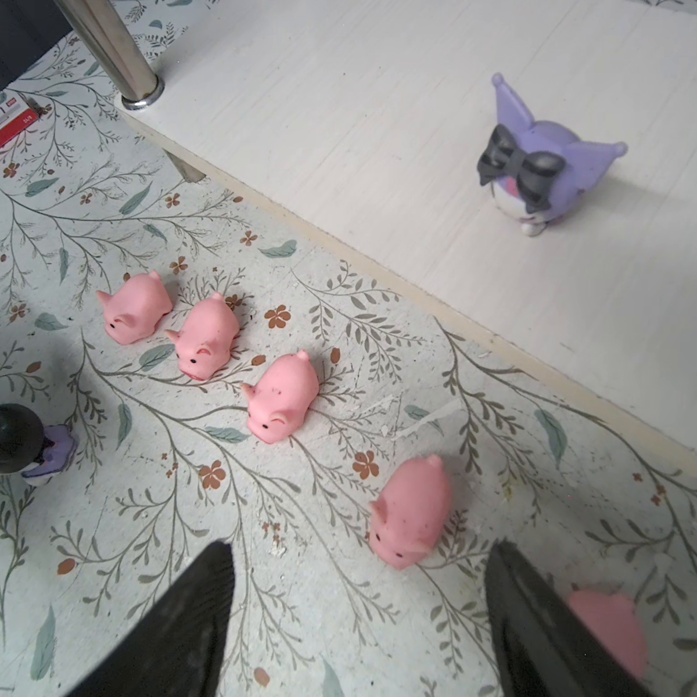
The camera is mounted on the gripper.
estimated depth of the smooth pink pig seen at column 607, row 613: 0.148 m.
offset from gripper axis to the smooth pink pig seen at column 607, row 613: 0.095 m right / 0.066 m down.
